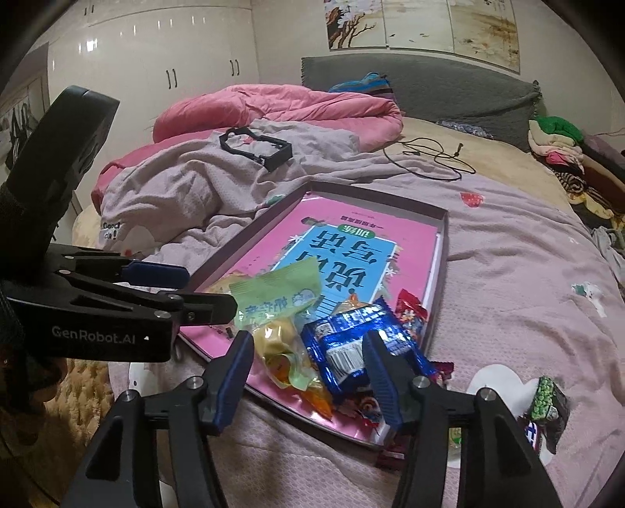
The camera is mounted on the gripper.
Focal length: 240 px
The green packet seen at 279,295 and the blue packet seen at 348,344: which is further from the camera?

The green packet.

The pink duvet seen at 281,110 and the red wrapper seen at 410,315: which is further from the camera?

The pink duvet.

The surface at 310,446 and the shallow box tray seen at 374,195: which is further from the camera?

The shallow box tray seen at 374,195.

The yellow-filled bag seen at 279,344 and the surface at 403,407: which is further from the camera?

The yellow-filled bag seen at 279,344.

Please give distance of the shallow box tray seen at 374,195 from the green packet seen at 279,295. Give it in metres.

Looks like 0.236 metres.

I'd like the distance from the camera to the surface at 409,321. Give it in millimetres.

Its depth is about 169 millimetres.

